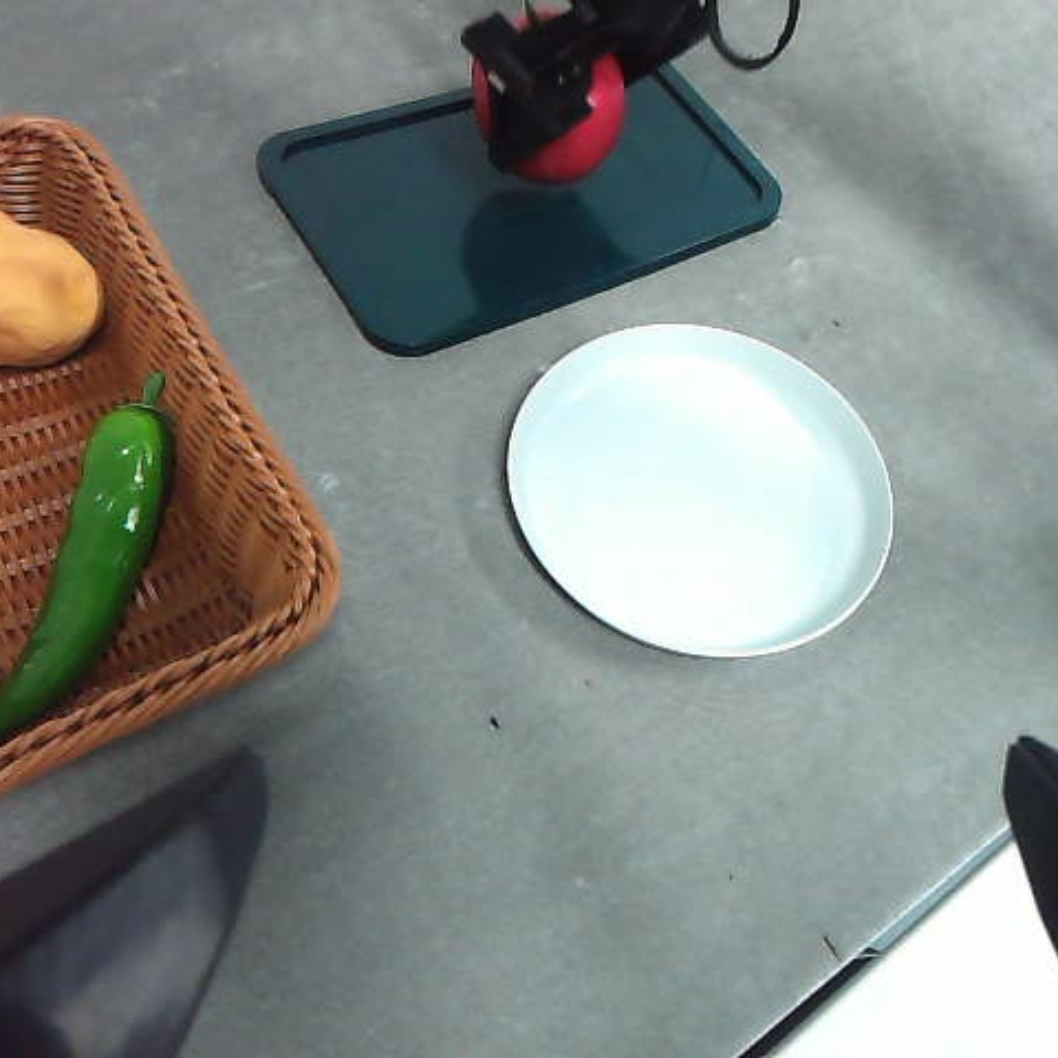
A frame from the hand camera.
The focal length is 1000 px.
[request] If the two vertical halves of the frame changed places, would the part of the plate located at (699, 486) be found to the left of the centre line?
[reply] yes
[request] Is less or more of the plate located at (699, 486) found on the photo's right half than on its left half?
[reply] more
